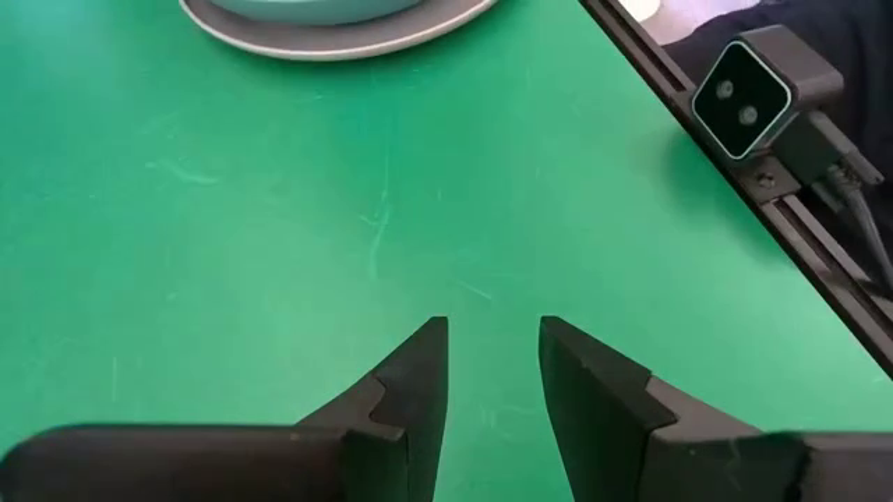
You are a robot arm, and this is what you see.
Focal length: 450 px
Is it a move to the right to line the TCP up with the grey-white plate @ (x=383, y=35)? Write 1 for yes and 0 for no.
0
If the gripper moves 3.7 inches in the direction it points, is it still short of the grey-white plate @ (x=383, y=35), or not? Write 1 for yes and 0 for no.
1
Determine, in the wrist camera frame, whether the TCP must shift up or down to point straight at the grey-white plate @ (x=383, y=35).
up
